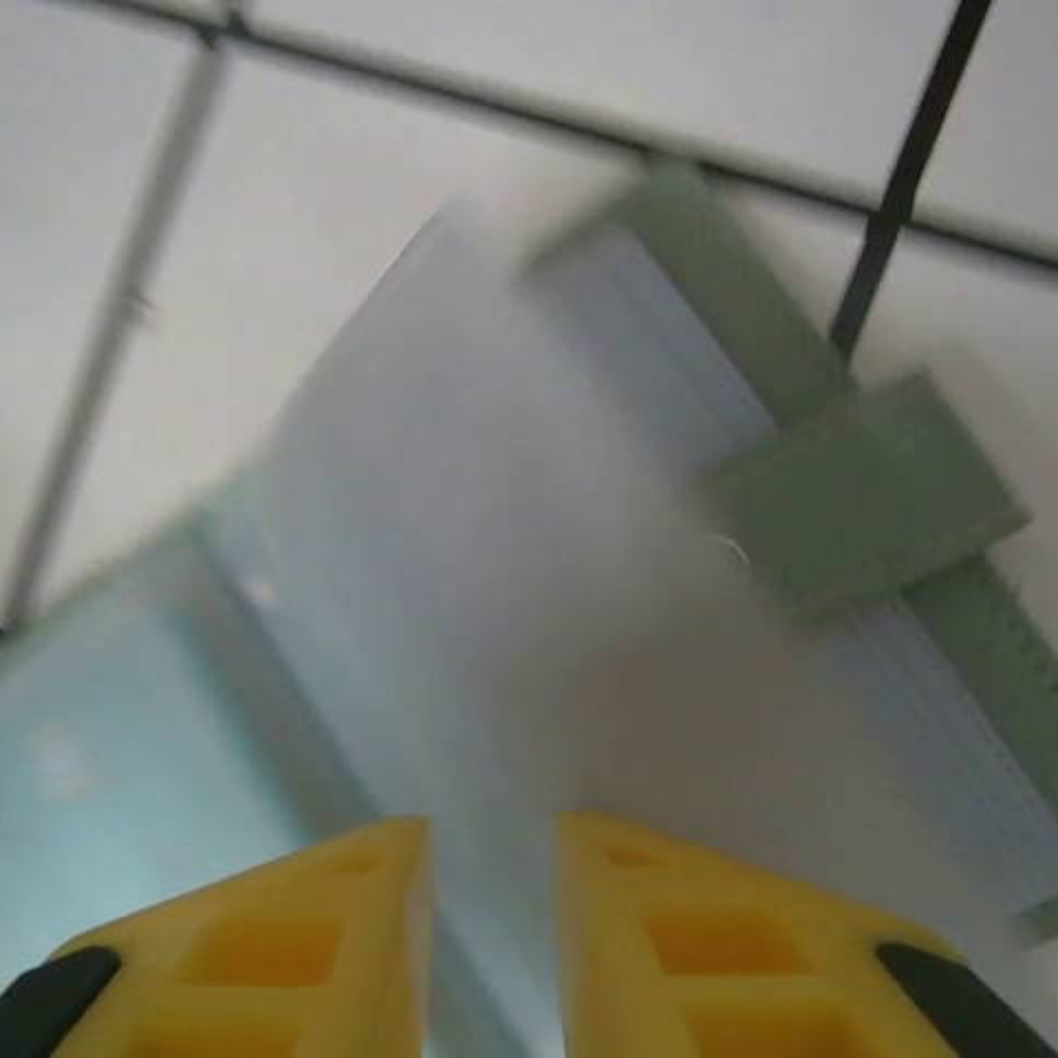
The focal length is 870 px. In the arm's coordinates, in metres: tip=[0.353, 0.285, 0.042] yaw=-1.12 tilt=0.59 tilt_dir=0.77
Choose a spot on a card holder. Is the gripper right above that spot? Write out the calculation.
Card holder: at (858, 499)
Spot straight below the gripper: (527, 812)
Error right in the picture ≈ 0.044 m
Error up in the picture ≈ 0.040 m
Picture right, in the arm's axes = (cos(yaw), sin(yaw)) = (cos(-1.12), sin(-1.12)) = (0.436, -0.900)
Picture up, in the arm's axes = (-sin(yaw), cos(yaw)) = (0.900, 0.436)
Move = error right * picture right + error up * picture up = 0.044 * (0.436, -0.900) + 0.040 * (0.900, 0.436) = (0.055, -0.022) m
New position = tip + move = (0.353, 0.285) + (0.055, -0.022) = (0.408, 0.263) m
Length of the move = sqrt(0.055^2 + (-0.022)^2) = 0.059 m
Lined up (within 0.02 m)? 0.059 >= 0.02, so no
